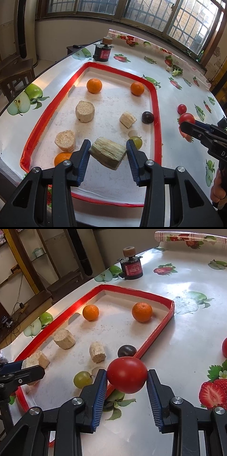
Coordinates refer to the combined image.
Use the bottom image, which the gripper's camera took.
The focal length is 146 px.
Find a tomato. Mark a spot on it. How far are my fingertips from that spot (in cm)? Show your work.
Where the fingertips would meet: pixel (126, 376), depth ≈ 12.9 cm
Tomato: pixel (127, 375), depth ≈ 10.7 cm
Forward = object depth - fingertip depth = 10.7 - 12.9 = -2.2 cm
Right of the fingertips ≈ 0.0 cm
Down from the fingertips ≈ -0.7 cm
Total distance = √(forward² + right² + down²) = √((-2.2)² + 0.0² + (-0.7)²) = 2.3 cm
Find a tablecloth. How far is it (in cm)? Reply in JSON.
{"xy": [205, 320], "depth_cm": 23.4}
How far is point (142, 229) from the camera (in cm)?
126.9
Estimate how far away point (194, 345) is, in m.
0.207
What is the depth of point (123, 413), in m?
0.167
